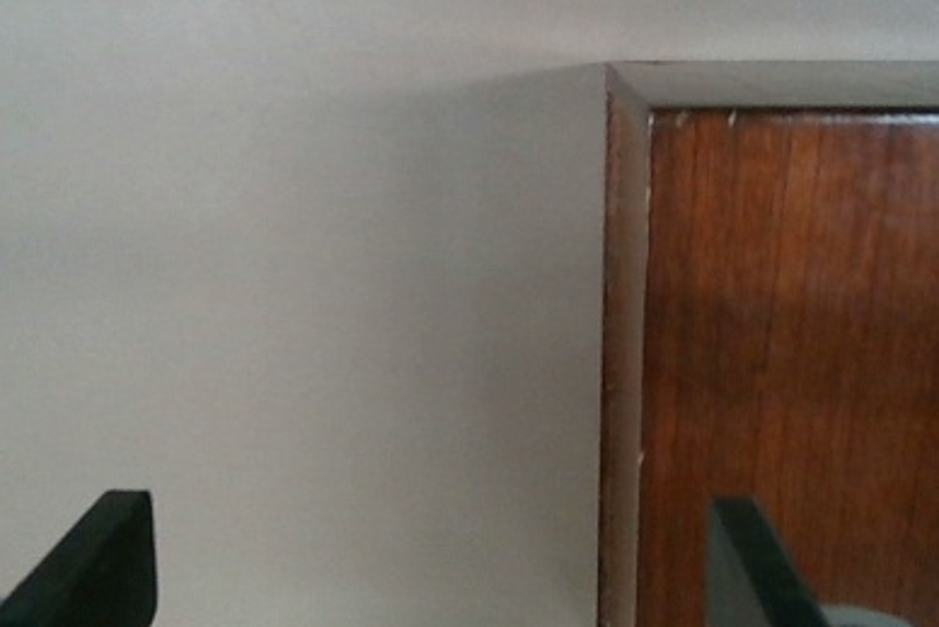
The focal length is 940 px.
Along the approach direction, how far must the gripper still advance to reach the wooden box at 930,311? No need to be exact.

Approximately 13 cm.

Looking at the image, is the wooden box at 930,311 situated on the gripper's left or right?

Right.

